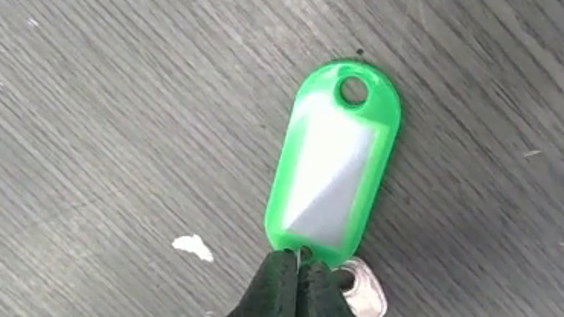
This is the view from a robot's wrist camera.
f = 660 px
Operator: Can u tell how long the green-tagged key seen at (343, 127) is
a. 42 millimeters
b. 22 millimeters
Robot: a. 42 millimeters
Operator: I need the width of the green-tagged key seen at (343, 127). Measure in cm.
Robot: 2.1 centimeters
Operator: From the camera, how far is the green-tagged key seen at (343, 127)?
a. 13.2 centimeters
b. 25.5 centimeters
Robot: a. 13.2 centimeters
